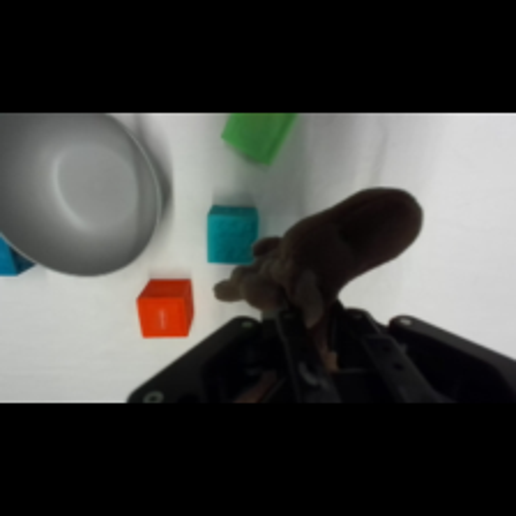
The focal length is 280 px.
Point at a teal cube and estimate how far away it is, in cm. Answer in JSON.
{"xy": [231, 231], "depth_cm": 29.9}
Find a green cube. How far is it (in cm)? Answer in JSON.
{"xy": [261, 137], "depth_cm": 26.7}
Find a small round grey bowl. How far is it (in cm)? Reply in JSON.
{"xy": [79, 196], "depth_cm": 32.8}
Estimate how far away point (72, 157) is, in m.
0.313
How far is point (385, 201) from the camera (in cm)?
12.9
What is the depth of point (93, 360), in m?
0.417
